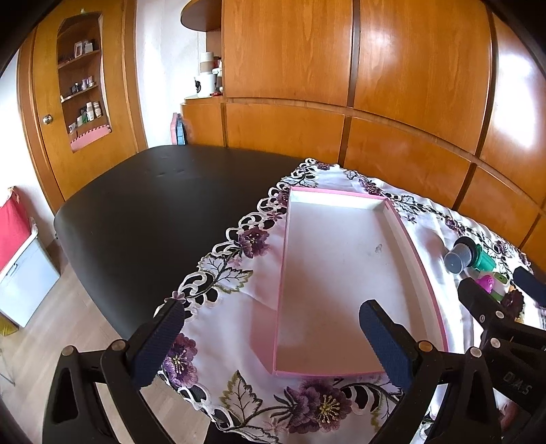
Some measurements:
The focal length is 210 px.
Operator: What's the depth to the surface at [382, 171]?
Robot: 50.1 cm, roughly.
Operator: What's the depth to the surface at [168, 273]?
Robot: 26.2 cm, roughly.
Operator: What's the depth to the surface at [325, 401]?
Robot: 14.8 cm, roughly.
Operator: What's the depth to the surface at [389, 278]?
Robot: 25.0 cm, roughly.
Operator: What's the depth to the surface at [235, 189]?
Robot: 42.4 cm, roughly.
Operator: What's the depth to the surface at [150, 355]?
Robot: 6.6 cm, roughly.
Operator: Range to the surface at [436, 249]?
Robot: Close to 29.6 cm.
